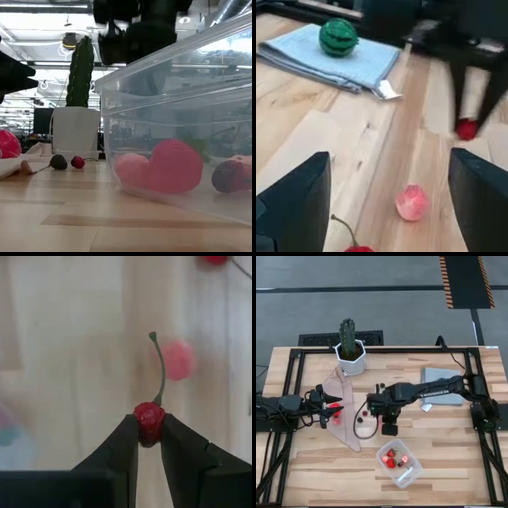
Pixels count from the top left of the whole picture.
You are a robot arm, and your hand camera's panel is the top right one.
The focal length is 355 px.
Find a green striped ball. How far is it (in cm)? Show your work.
Pixel: (338, 37)
Edge pixels: (318, 38), (358, 38)
Size in the image = 358 - 318 = 40 px
True size ≈ 6.2 cm
Depth = focal length × true size / size in the image = 355 × 6.2 / 40 = 55.0 cm
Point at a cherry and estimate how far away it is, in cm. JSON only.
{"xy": [467, 131], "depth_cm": 29.0}
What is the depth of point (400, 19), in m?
0.26
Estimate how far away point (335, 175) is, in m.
0.33
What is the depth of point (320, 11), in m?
0.77
